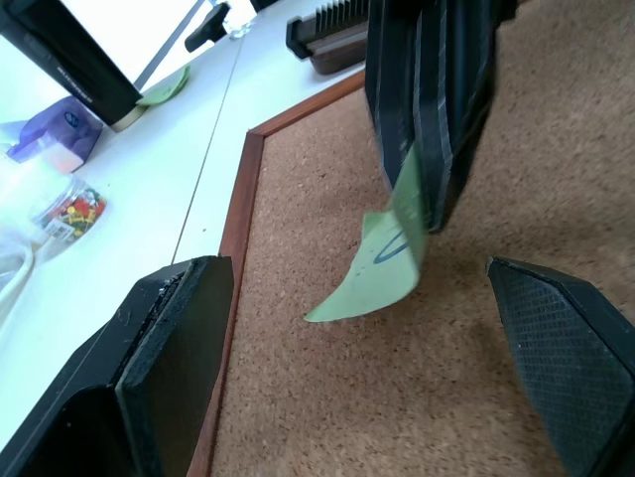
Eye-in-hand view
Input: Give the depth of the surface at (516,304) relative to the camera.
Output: 9.2 centimeters.
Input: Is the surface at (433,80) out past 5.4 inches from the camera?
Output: Nope.
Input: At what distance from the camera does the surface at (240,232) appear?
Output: 21.0 centimeters.
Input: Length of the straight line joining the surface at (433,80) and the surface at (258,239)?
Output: 12.4 centimeters.
